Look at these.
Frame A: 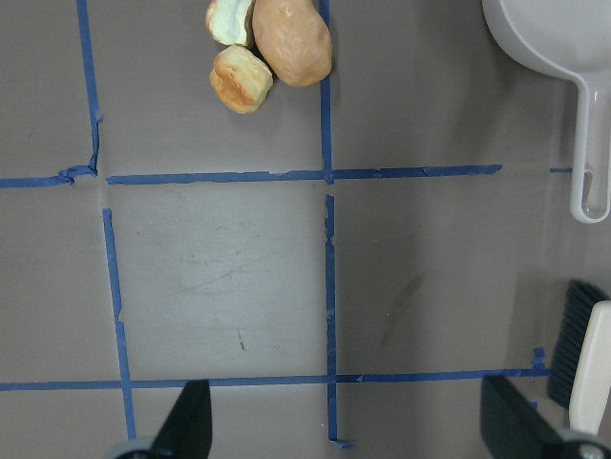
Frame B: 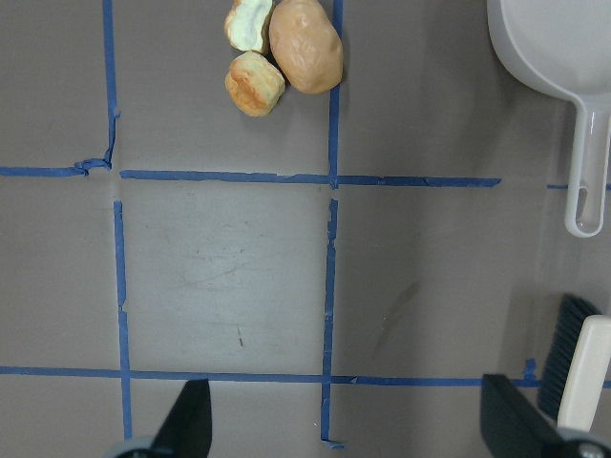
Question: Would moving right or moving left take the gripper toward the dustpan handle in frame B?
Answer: Right

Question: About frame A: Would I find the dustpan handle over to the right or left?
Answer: Right

